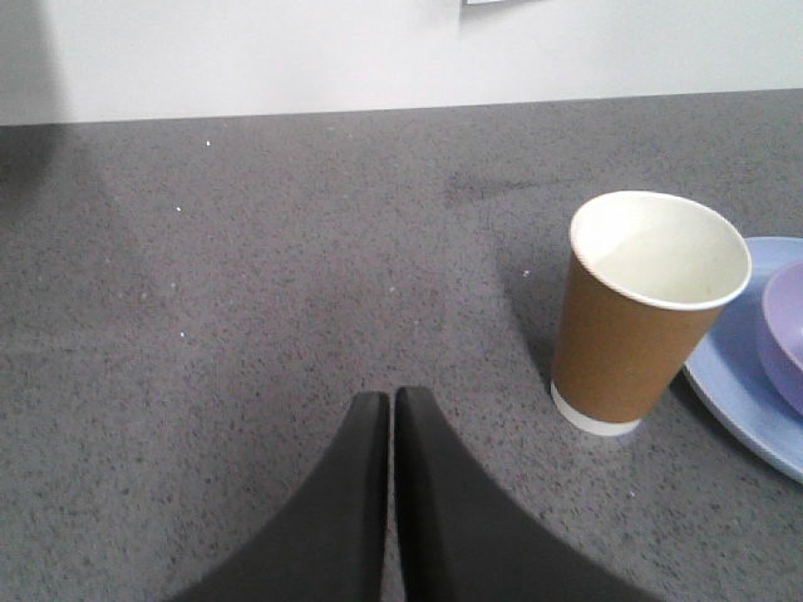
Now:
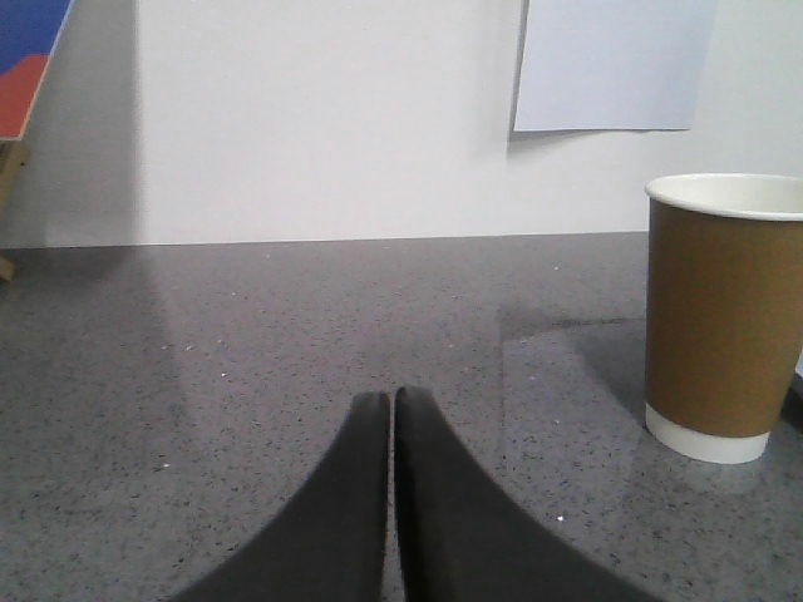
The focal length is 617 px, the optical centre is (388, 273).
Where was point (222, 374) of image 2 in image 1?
[181, 333]
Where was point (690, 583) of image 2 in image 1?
hidden
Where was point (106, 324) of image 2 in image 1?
[55, 259]
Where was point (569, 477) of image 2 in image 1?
[481, 455]
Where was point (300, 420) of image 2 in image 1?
[258, 395]
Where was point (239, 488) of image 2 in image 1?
[211, 479]
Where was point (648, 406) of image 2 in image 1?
[553, 384]
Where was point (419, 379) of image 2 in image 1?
[363, 337]
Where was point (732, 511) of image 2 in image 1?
[601, 488]
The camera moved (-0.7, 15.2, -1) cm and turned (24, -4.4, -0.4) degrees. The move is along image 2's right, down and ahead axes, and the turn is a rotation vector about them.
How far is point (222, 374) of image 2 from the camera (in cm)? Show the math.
Same point in image 1: (181, 333)
Lens distortion: small
Without the rotation = (181, 333) rotated by (-24, 4.4, 0.4) degrees = (207, 616)
Shift in y = 616 − 374 = 242 px
Pixels from centre = 616 − 273 = 343 px
Depth = (focal length × move down − pixels from centre × move ahead) ÷ shift = (617 × 15.2 − 343 × (-1)) ÷ 242 = (9378.4 − (-343)) ÷ 242 = 9721.4 ÷ 242 = 40.2 cm
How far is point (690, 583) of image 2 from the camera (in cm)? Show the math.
Same point in image 1: hidden, so can't triangulate
Depth ≈ 23.9 cm
